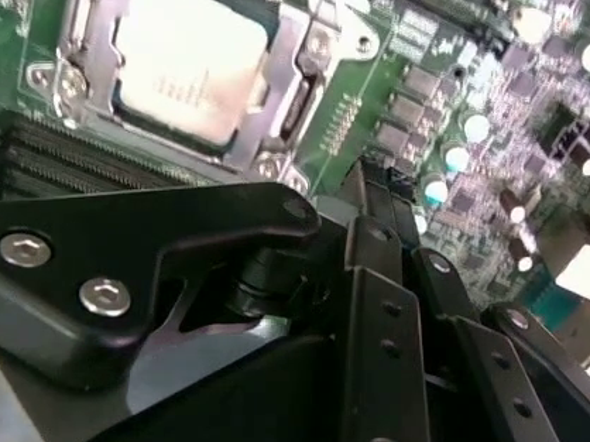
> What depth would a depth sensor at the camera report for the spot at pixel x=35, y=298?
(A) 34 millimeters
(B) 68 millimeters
B
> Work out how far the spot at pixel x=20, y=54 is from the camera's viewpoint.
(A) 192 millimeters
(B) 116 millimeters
A
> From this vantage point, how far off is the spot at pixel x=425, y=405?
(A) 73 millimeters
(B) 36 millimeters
A
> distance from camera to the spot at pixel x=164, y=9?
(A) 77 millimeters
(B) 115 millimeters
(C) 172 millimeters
C
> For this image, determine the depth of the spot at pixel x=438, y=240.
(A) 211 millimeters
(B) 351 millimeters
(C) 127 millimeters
A
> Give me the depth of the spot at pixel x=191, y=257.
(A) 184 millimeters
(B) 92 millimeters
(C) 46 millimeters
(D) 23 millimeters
B
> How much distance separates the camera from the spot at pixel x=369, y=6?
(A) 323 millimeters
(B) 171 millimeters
B
